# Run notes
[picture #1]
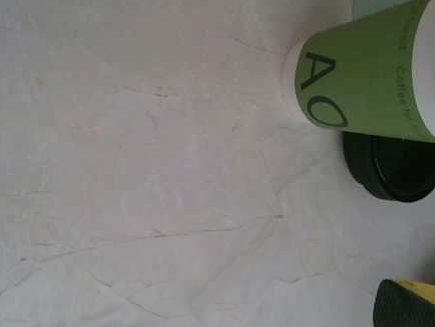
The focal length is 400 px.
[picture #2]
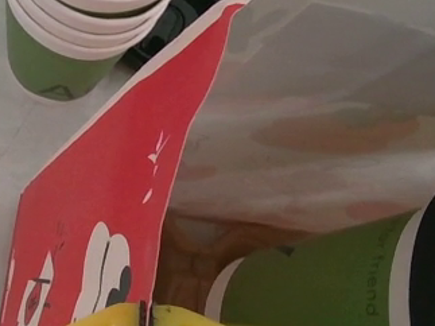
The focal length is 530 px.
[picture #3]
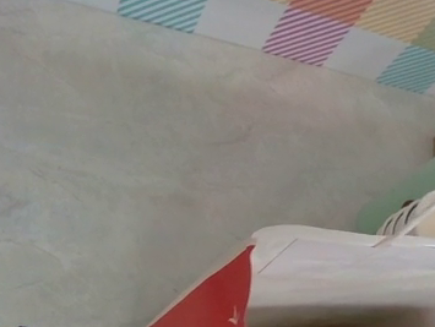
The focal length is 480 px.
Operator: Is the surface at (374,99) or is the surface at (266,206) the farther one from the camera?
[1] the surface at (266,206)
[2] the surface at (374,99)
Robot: 2
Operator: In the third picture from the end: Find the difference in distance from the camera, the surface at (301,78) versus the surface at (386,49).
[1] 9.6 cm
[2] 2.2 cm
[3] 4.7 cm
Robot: 3
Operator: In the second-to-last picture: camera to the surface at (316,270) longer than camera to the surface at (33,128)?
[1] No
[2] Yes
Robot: 1
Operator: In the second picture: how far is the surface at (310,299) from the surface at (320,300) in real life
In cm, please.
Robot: 0.4 cm.
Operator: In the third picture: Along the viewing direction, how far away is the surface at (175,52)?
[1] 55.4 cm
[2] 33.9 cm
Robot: 1
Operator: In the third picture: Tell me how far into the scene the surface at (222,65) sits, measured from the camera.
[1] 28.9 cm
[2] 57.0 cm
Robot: 2
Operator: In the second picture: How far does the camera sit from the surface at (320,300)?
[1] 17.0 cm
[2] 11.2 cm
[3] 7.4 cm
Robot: 1
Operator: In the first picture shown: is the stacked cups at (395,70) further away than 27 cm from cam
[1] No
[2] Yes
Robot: 1
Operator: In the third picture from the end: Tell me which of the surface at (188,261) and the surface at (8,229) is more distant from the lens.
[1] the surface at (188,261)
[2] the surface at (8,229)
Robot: 1
